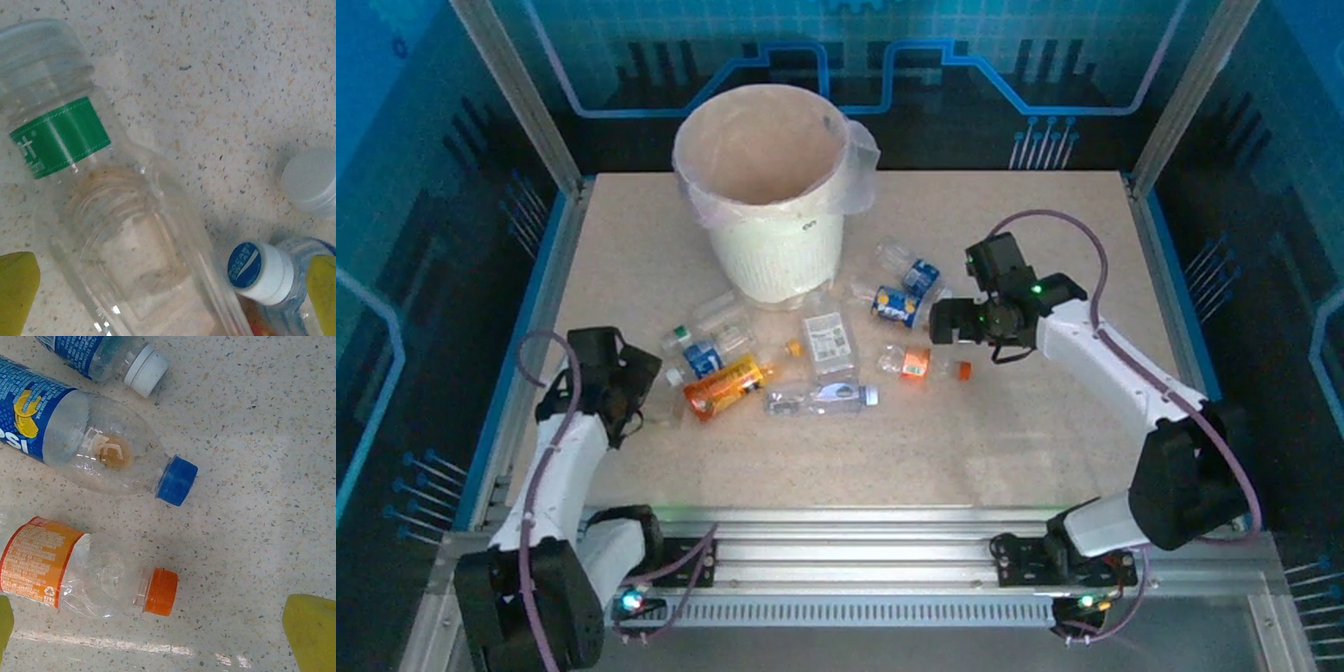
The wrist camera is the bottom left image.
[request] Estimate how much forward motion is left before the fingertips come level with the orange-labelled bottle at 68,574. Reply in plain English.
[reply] Close to 0.063 m.
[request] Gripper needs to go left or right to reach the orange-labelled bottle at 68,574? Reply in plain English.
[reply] Left, as far as I can tell.
